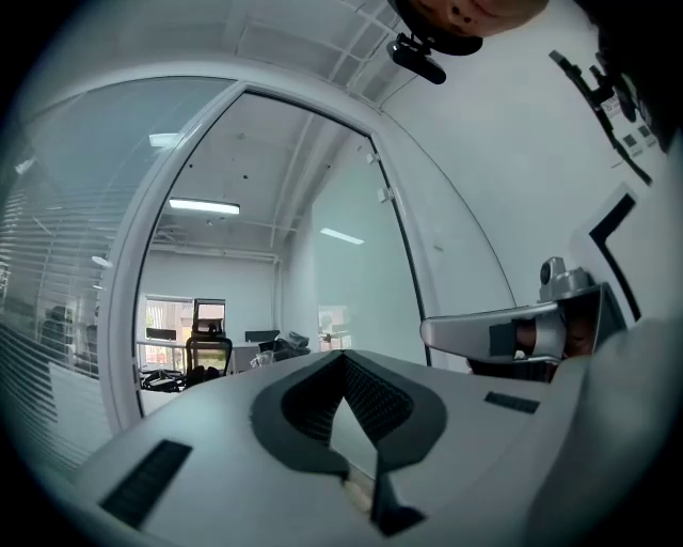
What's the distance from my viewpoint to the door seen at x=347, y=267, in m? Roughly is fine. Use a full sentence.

The depth of the door seen at x=347, y=267 is 1.07 m.

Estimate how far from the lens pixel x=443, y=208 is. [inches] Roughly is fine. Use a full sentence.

In this image, the depth of pixel x=443, y=208 is roughly 32 in.

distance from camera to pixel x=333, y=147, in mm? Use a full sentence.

In camera coordinates, pixel x=333, y=147 has a depth of 2132 mm.

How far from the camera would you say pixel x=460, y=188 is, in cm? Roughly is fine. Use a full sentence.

Pixel x=460, y=188 sits 72 cm from the camera.

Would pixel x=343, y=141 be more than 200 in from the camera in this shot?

Nope.

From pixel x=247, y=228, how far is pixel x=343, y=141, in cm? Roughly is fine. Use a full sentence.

In the real scene, pixel x=247, y=228 and pixel x=343, y=141 are separated by 328 cm, point to point.

